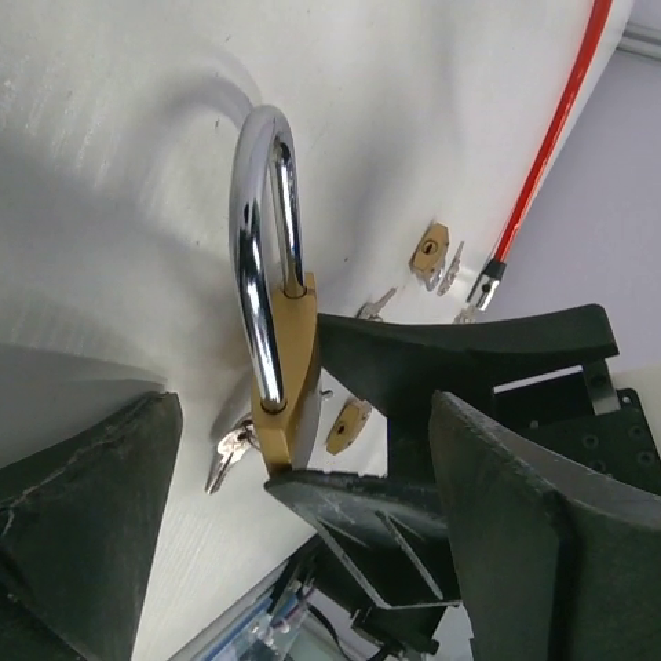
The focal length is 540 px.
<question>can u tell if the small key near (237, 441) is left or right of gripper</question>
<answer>Left</answer>
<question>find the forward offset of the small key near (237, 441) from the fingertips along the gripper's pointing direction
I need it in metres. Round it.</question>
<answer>Approximately 0.02 m</answer>
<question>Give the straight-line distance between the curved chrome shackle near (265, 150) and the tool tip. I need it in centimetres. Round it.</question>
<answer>Approximately 7 cm</answer>
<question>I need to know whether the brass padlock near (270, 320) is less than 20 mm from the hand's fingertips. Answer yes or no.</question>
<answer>No</answer>
